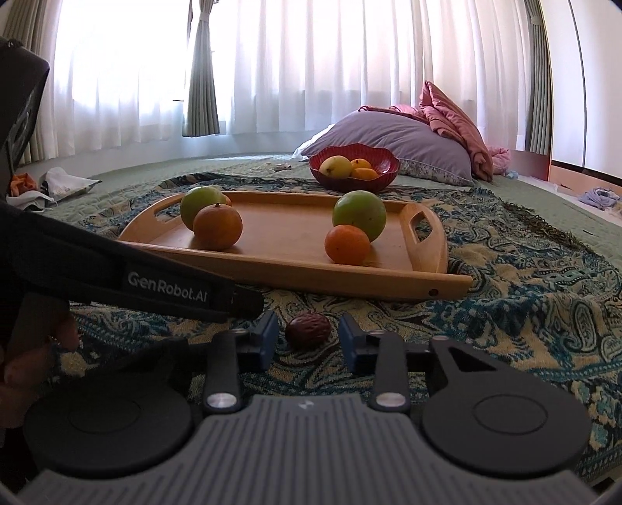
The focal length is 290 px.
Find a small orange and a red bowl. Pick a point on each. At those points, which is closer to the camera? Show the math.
Small orange: at (346, 242), depth ≈ 24.8 cm
Red bowl: at (385, 164), depth ≈ 67.4 cm
Depths: 24.8 < 67.4
Answer: small orange
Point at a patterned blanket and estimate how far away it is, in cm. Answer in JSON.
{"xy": [543, 305], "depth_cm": 16.3}
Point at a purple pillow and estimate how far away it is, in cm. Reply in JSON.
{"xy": [426, 155], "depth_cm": 89.3}
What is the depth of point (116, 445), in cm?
3.6
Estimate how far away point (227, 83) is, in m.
1.648
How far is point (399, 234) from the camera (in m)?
0.344
